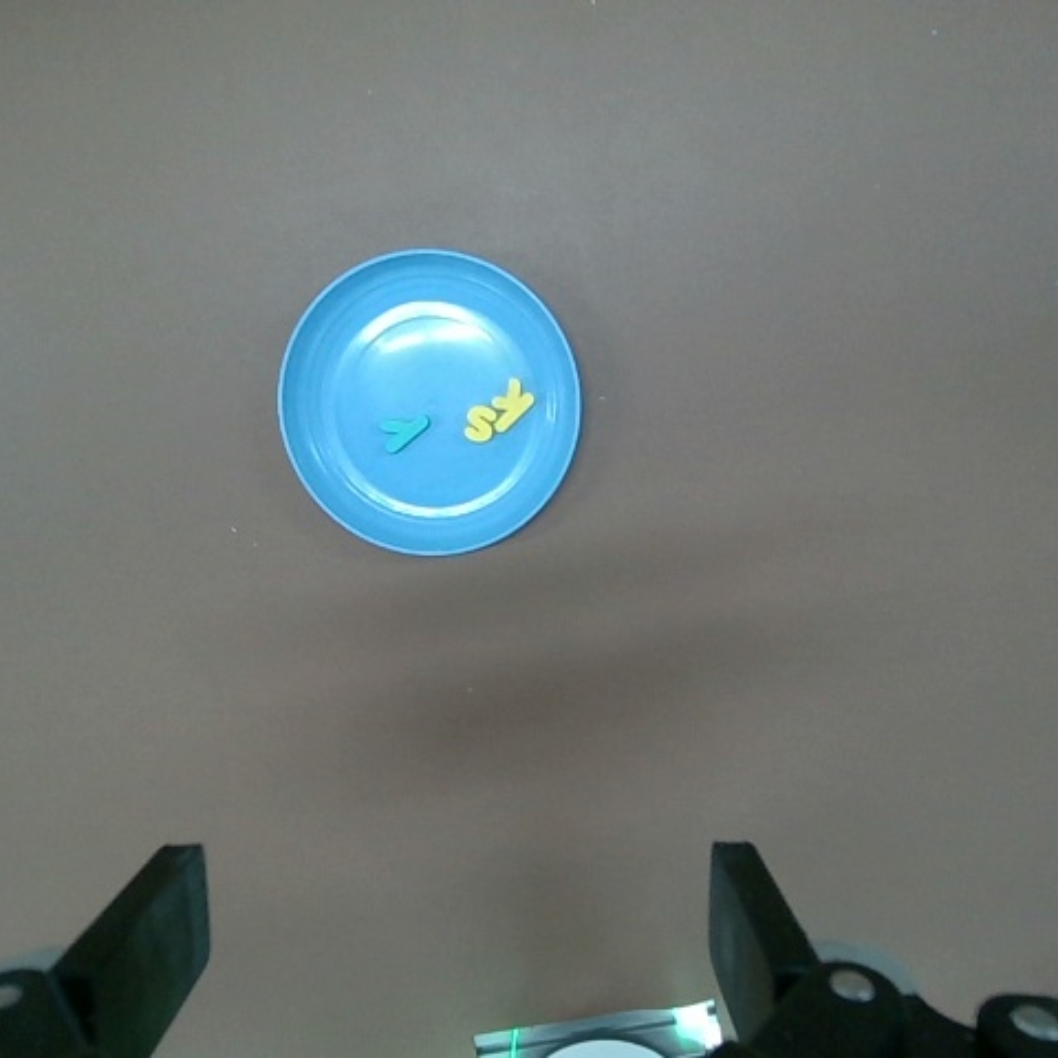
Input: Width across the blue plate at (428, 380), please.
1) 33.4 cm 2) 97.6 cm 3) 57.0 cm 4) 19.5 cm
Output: 4)
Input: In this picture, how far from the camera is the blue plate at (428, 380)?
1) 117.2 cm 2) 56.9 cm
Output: 2)
